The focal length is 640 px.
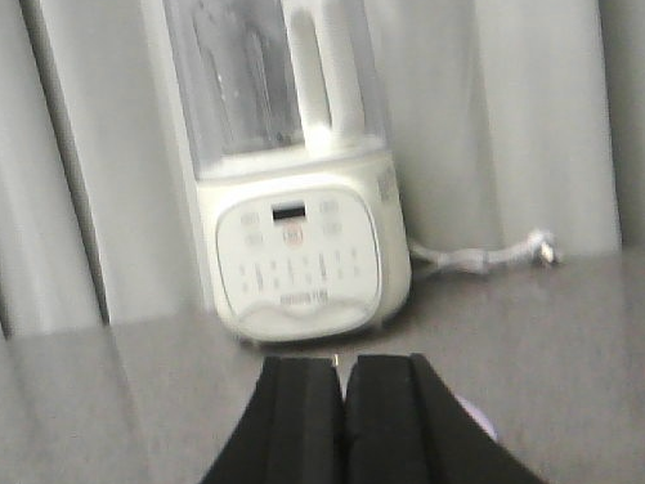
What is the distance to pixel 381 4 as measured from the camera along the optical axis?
28.17 inches

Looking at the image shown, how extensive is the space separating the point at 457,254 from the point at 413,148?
13.4 cm

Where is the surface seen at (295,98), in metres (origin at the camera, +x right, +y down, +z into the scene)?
(-0.026, -0.143, 0.632)

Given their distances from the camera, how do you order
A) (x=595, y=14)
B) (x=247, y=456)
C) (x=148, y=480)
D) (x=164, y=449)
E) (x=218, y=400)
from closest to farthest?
(x=247, y=456) < (x=148, y=480) < (x=164, y=449) < (x=218, y=400) < (x=595, y=14)

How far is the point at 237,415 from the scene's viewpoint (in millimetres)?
508

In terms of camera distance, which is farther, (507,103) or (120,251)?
(120,251)

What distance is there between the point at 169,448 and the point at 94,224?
0.389 meters

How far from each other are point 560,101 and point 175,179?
46.4 centimetres

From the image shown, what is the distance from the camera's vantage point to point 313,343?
0.616 meters

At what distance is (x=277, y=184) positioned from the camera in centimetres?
57.3

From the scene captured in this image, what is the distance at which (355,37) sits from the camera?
59.4cm

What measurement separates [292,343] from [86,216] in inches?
13.62

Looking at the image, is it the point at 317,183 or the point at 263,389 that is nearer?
the point at 263,389

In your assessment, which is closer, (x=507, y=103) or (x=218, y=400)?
(x=218, y=400)

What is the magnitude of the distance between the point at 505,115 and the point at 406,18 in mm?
160

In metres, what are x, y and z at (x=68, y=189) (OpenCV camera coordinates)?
(-0.312, -0.065, 0.804)

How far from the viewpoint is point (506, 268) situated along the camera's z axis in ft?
2.407

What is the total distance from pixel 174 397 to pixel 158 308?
0.261 metres

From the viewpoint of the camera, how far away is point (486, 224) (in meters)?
0.757

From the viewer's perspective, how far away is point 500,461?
7.9 centimetres

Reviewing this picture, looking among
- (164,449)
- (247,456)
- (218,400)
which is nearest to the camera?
(247,456)

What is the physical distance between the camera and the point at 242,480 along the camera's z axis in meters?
0.079

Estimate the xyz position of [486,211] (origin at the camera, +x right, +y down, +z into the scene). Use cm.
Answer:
(19.5, -3.6, 75.5)
